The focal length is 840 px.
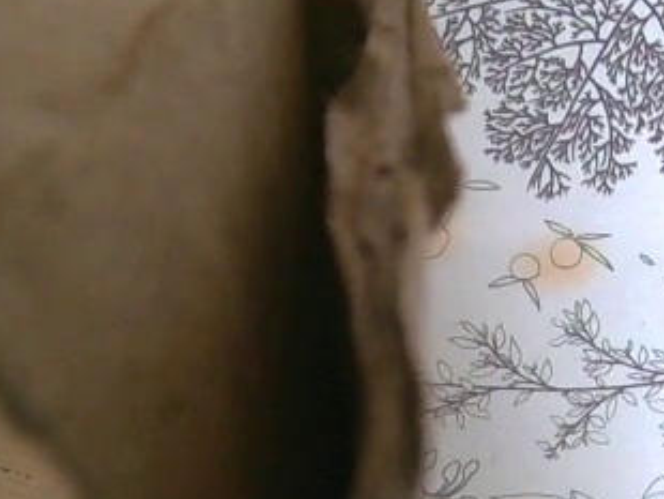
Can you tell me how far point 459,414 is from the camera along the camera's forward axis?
7.12 inches

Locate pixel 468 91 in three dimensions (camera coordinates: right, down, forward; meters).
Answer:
(0.028, -0.033, 0.174)

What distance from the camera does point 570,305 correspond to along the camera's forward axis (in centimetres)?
17.8

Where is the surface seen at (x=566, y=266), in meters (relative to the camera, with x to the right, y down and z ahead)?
(0.049, 0.004, 0.177)

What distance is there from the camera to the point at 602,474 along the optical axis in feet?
0.598

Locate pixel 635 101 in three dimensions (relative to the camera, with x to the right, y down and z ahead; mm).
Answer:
(62, -30, 173)

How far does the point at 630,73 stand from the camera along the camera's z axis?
173mm

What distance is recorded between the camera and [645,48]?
6.77 inches

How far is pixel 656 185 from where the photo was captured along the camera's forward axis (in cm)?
17.5

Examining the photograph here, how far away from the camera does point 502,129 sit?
17.4cm

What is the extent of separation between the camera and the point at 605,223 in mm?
176

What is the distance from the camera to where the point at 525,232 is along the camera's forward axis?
0.176 metres
